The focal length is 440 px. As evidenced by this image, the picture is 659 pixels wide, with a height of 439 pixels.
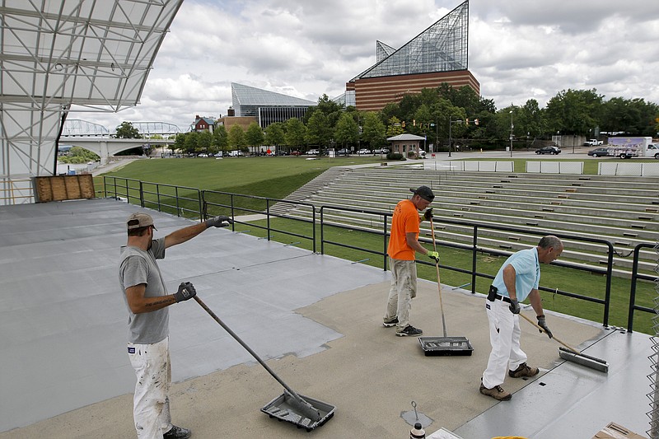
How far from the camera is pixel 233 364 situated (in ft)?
15.3

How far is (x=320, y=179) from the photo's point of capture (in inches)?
1396

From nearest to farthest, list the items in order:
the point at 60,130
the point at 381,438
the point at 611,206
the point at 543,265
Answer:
the point at 381,438 → the point at 543,265 → the point at 611,206 → the point at 60,130

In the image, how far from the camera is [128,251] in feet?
9.89

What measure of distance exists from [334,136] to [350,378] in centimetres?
6775

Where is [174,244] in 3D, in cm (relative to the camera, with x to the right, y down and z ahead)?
(-129, 20, 361)

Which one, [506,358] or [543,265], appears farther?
[543,265]

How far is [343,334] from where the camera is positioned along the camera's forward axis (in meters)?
5.39

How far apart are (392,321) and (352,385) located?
1501 millimetres

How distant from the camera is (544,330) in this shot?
4254 mm

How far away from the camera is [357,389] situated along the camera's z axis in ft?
13.5

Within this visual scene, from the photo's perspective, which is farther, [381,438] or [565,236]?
[565,236]

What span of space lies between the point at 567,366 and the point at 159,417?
3.89 m

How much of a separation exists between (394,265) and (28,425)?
12.8 feet

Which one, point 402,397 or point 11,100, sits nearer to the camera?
point 402,397

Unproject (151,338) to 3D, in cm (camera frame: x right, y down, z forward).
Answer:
(-126, 84, 308)

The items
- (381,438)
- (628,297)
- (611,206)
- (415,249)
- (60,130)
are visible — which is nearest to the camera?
(381,438)

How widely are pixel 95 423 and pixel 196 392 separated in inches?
33.0

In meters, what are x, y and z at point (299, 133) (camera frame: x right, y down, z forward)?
(-5.47, -15.73, 79.25)

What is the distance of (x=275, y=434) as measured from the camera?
345 cm

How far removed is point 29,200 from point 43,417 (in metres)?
27.5

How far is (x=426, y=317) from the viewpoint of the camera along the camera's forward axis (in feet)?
19.2

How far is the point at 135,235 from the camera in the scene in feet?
10.1
